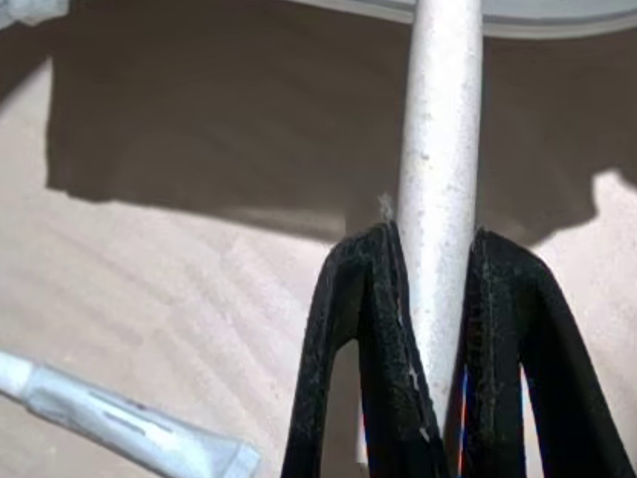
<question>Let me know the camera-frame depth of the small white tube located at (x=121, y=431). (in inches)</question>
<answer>9.8 inches</answer>
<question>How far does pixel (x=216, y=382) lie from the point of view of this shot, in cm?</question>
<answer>26.4 centimetres</answer>
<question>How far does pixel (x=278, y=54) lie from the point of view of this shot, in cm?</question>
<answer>30.0 centimetres</answer>
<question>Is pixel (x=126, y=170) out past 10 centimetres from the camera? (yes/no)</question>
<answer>yes</answer>
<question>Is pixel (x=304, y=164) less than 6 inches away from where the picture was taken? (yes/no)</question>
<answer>no</answer>
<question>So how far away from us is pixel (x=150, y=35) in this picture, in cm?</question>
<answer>29.9 centimetres</answer>
